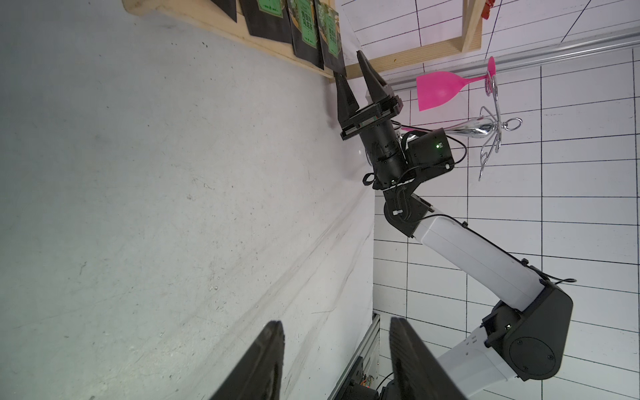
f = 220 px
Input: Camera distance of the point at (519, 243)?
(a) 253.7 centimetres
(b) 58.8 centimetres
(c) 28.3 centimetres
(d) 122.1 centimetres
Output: b
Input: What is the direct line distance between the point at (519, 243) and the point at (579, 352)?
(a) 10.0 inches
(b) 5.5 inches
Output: a
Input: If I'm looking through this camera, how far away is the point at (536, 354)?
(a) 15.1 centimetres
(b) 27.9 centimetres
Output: b
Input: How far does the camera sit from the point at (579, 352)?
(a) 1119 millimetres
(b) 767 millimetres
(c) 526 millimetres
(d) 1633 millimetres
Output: c
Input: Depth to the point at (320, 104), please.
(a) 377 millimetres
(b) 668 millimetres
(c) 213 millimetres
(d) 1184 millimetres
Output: a
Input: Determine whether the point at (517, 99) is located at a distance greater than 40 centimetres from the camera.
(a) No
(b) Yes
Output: b
